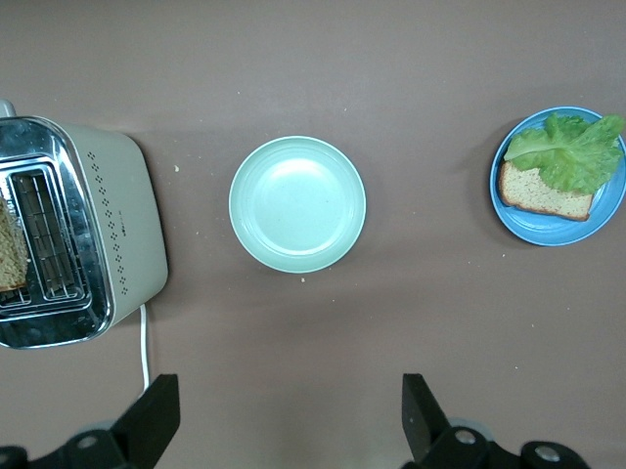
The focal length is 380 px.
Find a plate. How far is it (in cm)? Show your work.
Pixel: (296, 200)
Endpoints: (297, 136), (297, 273)
Span in pixels = 273 − 136 = 137 px
True span ≈ 19.9 cm
Depth = focal length × true span / span in pixels = 380 × 19.9 / 137 = 55.2 cm
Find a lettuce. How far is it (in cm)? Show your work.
Pixel: (577, 153)
Endpoints: (562, 191), (565, 117)
Span in pixels = √((565 − 562)² + (191 − 117)²) = 74 px
True span ≈ 10.4 cm
Depth = focal length × true span / span in pixels = 380 × 10.4 / 74 = 53.4 cm
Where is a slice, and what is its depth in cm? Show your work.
Pixel: (524, 191)
Endpoints: (498, 181), (590, 204)
Span in pixels = √((590 − 498)² + (204 − 181)²) = 95 px
True span ≈ 14.0 cm
Depth = focal length × true span / span in pixels = 380 × 14.0 / 95 = 56.0 cm
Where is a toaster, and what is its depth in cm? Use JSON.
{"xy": [76, 188], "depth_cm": 38.9}
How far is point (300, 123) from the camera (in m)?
0.549
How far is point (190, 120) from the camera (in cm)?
54.9
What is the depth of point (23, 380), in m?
0.622
